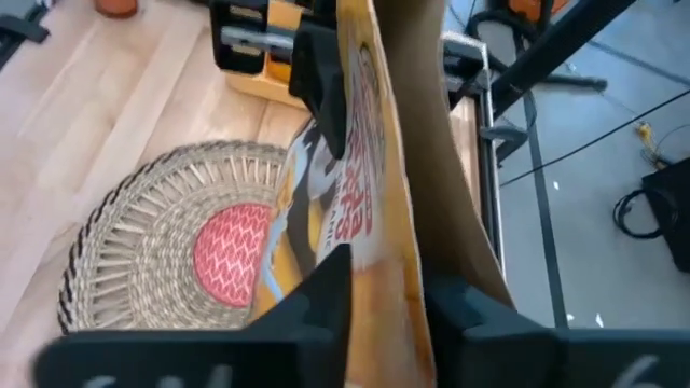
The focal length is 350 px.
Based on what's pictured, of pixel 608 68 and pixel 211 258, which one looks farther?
pixel 608 68

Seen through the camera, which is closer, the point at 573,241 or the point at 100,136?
the point at 100,136

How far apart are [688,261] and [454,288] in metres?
2.614

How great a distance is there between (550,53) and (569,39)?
0.287 ft

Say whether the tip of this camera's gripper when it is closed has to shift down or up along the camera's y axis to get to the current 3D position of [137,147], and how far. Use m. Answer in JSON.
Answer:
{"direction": "up", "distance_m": 0.082}

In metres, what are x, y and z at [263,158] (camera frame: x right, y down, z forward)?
(-0.113, -0.052, 0.502)

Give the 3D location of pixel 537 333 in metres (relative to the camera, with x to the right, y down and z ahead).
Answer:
(0.024, 0.017, 0.043)

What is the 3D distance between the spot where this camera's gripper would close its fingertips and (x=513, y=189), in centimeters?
193.7

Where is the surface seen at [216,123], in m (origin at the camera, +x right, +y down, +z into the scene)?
(-0.183, -0.105, 0.509)

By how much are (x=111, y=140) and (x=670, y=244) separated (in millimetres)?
2646

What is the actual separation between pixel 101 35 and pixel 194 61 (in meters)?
0.130

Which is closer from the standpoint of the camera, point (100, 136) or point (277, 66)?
point (100, 136)

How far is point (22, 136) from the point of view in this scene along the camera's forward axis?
1.382 ft

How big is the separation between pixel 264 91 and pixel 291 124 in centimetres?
6.3

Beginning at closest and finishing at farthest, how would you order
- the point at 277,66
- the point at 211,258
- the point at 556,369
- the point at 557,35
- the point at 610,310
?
the point at 556,369, the point at 211,258, the point at 277,66, the point at 557,35, the point at 610,310

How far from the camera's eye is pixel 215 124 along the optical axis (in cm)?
50.8

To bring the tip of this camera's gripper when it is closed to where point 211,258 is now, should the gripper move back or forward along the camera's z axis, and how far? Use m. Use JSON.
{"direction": "forward", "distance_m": 0.280}

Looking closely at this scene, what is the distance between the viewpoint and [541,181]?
1.908m

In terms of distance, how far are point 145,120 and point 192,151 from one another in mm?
80

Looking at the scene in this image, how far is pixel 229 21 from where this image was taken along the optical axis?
0.216m

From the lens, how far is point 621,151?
224.4cm

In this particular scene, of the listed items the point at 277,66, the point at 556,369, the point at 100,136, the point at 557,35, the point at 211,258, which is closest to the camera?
the point at 556,369

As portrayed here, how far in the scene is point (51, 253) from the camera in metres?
0.381

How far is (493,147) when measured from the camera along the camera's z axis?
643mm

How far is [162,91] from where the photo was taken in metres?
0.503

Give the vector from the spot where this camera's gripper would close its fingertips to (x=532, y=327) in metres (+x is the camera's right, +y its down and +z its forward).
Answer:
(0.022, 0.004, -0.050)

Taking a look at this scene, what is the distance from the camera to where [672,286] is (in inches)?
74.03
